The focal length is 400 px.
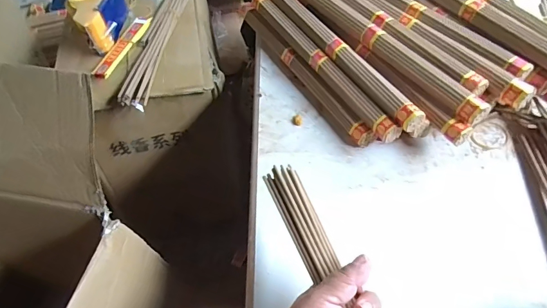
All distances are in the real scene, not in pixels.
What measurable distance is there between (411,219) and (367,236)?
0.182 feet

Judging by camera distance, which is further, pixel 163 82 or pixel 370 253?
pixel 163 82

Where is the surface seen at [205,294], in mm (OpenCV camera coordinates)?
(-144, 296, 833)

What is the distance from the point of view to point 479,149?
1.611ft

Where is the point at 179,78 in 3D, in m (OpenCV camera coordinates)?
(-0.146, -0.116, 0.619)

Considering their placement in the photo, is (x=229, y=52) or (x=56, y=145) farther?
(x=229, y=52)

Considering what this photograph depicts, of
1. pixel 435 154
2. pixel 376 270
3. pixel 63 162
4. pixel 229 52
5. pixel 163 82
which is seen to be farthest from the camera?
pixel 229 52

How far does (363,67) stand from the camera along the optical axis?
50.2cm

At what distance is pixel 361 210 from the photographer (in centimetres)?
43.9

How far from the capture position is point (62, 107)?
0.41 metres

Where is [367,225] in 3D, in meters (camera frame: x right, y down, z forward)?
(0.098, 0.076, 0.428)

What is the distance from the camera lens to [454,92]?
1.527 feet

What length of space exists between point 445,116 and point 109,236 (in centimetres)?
40.1

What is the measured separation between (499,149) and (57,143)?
0.50m

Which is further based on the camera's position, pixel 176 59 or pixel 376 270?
pixel 176 59

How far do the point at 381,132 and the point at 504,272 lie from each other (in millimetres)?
185

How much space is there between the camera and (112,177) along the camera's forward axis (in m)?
0.71

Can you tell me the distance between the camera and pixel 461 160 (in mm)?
481

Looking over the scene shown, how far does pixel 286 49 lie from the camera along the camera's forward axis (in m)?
0.57

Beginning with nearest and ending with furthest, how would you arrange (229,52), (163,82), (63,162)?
(63,162), (163,82), (229,52)

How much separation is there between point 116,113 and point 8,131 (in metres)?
0.18

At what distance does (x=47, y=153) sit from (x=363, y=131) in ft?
1.18

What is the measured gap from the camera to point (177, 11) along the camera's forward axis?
28.26 inches
